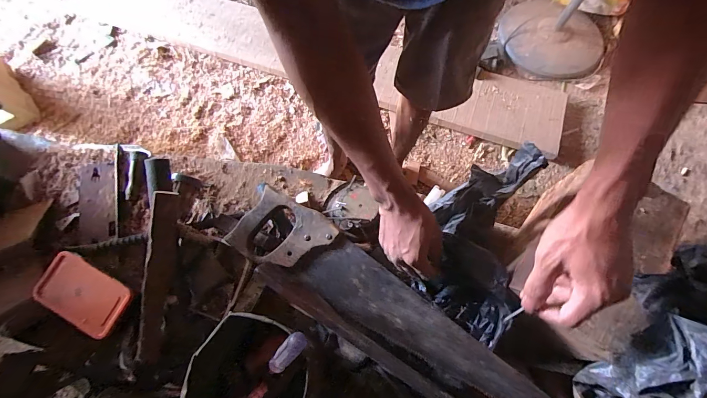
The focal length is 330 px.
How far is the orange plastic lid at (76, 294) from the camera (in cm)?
50.8
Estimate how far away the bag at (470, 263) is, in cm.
45.2
